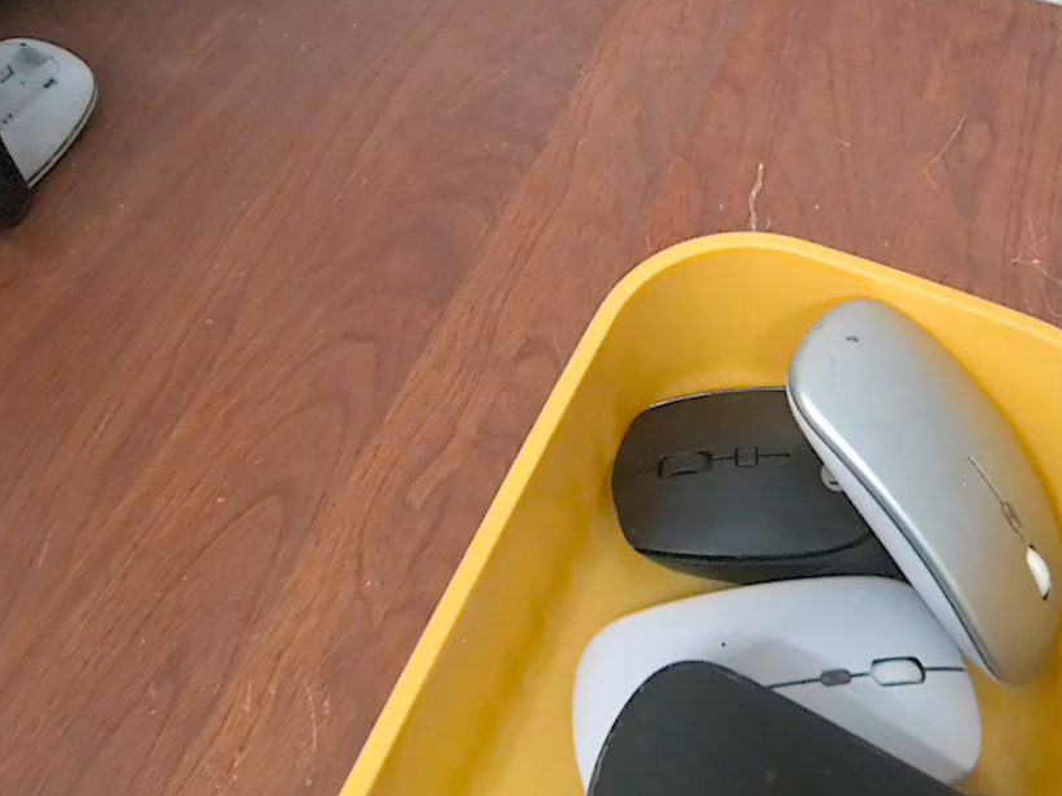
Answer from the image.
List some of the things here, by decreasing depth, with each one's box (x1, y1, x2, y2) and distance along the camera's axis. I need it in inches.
1. black computer mouse: [611, 388, 902, 584]; 10.4 in
2. white computer mouse: [573, 577, 981, 789]; 9.5 in

